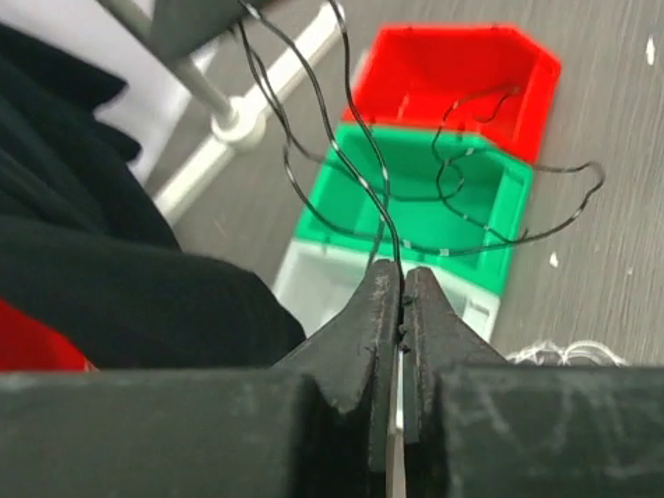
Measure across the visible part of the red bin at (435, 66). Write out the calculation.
Real size ≈ 18.4 cm
Edges: (368, 57), (550, 101)
Size in pixels = √((550 − 368)² + (101 − 57)²) = 187 px
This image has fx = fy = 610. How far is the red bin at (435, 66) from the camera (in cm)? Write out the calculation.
Depth = focal length × real size / size in pixels = 610 × 18.4 / 187 = 60.0 cm
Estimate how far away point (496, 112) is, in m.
0.617
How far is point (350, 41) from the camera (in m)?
0.737
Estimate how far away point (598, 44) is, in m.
0.614
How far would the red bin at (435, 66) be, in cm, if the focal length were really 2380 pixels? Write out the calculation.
Depth = focal length × real size / size in pixels = 2380 × 18.4 / 187 = 234.2 cm
